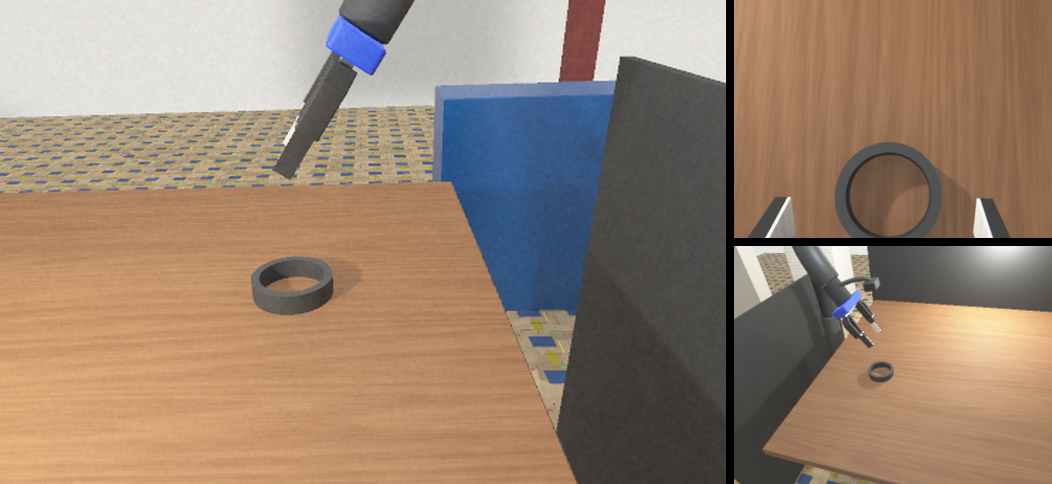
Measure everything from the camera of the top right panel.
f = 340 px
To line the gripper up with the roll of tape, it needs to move 3.7cm to the left.
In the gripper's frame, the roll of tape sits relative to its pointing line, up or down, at 9.0cm down.
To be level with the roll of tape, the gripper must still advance 10.6cm.
